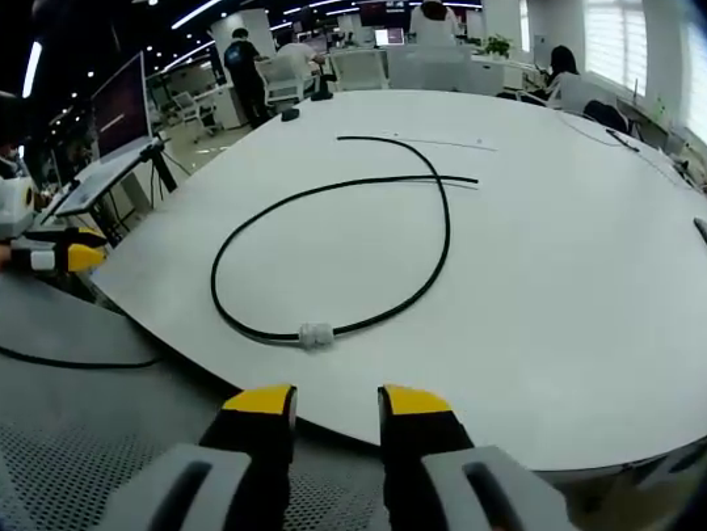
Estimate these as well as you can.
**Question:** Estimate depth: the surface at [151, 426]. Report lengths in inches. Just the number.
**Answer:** 7.9

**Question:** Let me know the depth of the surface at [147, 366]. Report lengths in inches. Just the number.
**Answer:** 10.2

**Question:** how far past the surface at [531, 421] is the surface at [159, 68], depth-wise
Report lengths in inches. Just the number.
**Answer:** 140.5

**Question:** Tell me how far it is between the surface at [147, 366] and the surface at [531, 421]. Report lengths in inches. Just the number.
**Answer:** 16.5

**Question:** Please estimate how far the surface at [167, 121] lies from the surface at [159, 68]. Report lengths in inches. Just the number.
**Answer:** 54.6

